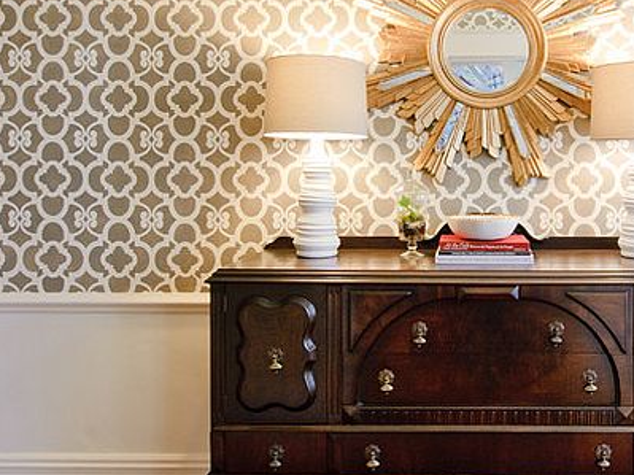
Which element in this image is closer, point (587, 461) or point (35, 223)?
point (587, 461)

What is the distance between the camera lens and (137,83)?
3282 millimetres

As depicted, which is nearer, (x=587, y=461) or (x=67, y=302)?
(x=587, y=461)

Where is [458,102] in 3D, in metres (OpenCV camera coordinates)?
(0.56, -0.53, 3.04)

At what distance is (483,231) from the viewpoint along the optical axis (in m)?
2.72

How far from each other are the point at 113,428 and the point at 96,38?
1.56 metres

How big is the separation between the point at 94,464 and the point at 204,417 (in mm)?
476

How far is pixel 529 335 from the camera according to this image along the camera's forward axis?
8.16ft

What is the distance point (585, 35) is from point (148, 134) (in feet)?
5.82

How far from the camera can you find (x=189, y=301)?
3.32m

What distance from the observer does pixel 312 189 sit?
110 inches

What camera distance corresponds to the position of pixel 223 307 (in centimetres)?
263

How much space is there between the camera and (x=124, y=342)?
11.2 feet

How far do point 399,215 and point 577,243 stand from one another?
0.70 meters

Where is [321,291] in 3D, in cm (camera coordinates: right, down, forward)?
(3, 17, 258)

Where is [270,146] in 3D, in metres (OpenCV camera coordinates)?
(-0.17, -0.37, 3.21)

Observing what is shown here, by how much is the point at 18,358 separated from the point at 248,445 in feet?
4.21

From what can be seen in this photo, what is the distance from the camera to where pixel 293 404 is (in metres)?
2.62

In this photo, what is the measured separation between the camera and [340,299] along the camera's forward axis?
258cm

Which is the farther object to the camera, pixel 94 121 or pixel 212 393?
pixel 94 121

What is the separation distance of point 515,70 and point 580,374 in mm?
1206
